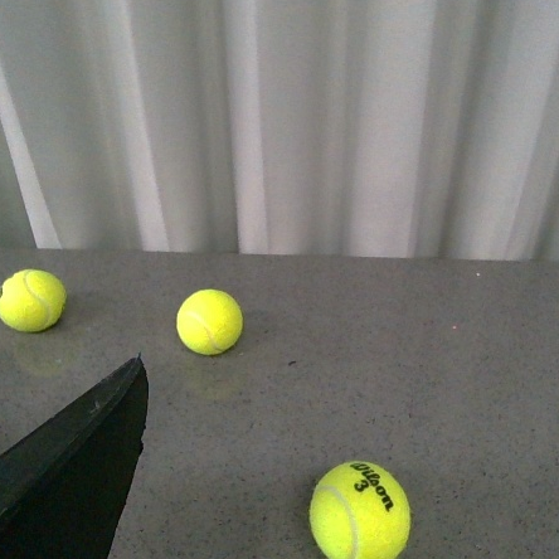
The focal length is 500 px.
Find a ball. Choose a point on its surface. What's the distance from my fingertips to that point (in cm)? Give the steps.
Where the fingertips would meet: pixel (347, 376), depth ≈ 10.0 cm
Ball: pixel (360, 510), depth ≈ 32.0 cm
Forward = object depth - fingertip depth = 32.0 - 10.0 = 22.0 cm
Right of the fingertips ≈ 2.6 cm
Down from the fingertips ≈ 13.5 cm
Total distance = √(forward² + right² + down²) = √(22.0² + 2.6² + 13.5²) = 25.9 cm
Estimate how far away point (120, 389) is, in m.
0.09
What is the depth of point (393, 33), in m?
0.57
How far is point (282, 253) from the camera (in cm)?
72.1
